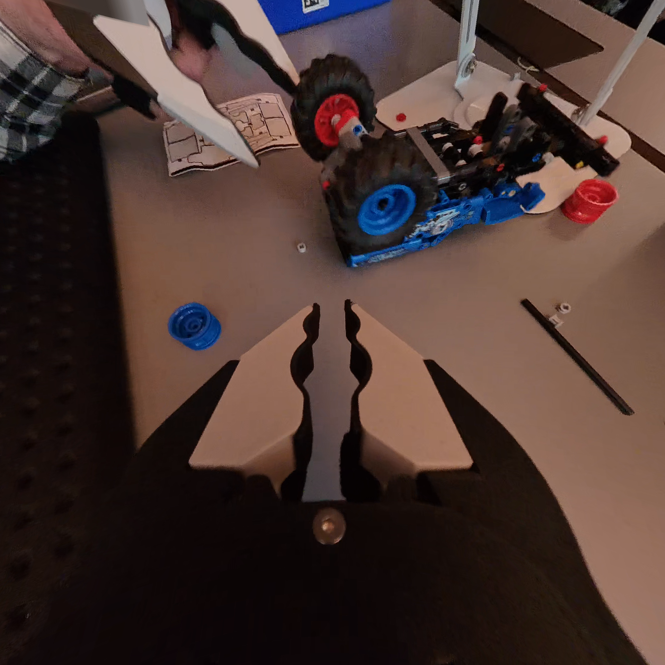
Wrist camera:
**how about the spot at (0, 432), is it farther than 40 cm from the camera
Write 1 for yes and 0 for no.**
0

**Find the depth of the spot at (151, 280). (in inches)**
Approx. 9.5 in

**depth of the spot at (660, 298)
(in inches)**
Approx. 8.3 in

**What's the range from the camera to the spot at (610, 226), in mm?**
Approx. 240 mm

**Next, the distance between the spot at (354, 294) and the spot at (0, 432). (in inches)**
Approx. 9.8 in

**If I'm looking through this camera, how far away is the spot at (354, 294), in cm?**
Approx. 22.7 cm

